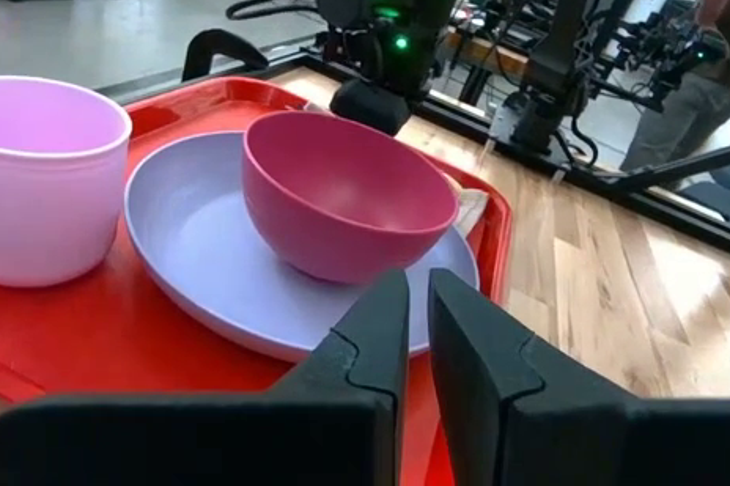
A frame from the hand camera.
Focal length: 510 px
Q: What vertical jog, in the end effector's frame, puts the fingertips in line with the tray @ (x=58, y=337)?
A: Down 9.6 cm.
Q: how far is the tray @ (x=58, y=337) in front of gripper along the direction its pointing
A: 12.5 cm.
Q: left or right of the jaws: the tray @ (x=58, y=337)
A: Left.
